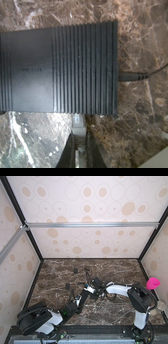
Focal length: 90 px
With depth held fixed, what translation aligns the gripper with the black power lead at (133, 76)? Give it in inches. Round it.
2 in right and 2 in up to line up with the black power lead at (133, 76).
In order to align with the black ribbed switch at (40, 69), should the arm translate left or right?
Easy: left.
